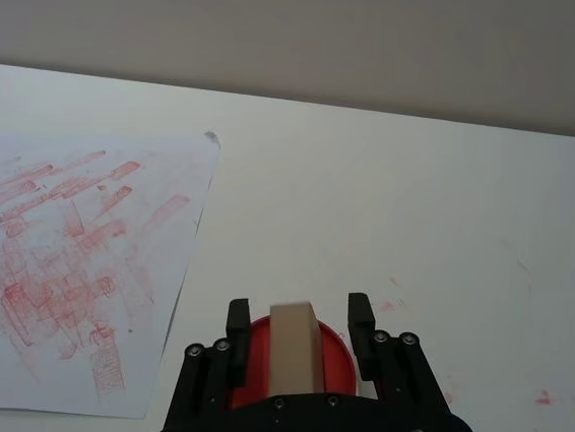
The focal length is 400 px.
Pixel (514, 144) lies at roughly 296 mm from the camera.
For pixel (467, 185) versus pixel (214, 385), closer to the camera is pixel (214, 385).
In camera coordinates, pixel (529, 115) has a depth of 318 mm.
